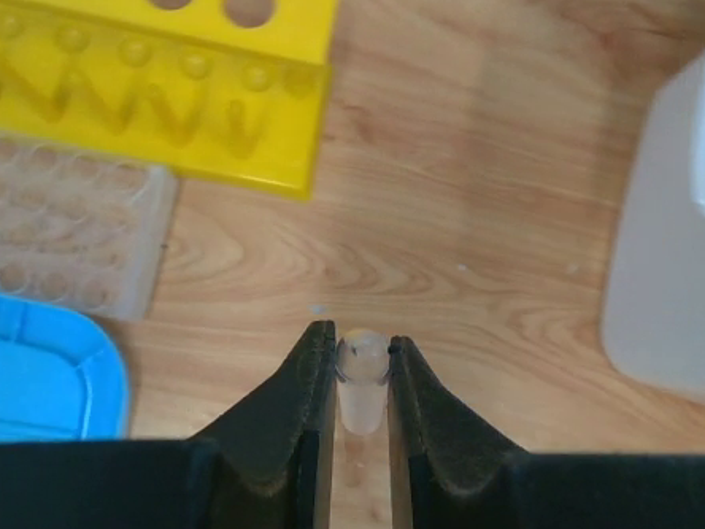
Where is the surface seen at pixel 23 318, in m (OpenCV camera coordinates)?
(-0.161, 0.026, 0.304)

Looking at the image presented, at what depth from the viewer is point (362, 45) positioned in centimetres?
35.1

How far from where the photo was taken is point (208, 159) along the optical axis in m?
0.323

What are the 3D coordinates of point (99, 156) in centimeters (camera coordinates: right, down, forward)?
(-12.9, -5.5, 31.9)

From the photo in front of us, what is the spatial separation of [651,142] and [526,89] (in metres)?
0.076

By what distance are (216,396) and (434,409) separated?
24.5 centimetres

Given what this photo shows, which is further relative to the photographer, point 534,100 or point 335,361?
point 534,100

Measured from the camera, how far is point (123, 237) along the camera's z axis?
1.050ft

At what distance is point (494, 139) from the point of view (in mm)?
353

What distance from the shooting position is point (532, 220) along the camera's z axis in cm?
35.0

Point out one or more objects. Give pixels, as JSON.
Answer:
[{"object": "small clear test tube", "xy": [361, 388]}, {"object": "yellow holed rack", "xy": [88, 34]}, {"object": "clear well plate", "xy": [0, 208]}]

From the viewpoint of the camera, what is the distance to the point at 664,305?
0.281 m

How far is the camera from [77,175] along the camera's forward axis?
0.321 meters

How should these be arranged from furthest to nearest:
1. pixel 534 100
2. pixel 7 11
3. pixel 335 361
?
pixel 534 100, pixel 7 11, pixel 335 361

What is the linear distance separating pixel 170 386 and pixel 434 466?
271mm

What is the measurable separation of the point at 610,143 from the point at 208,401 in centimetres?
26.9

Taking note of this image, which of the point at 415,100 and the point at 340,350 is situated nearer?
the point at 340,350

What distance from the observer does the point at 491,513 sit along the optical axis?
1.68 inches
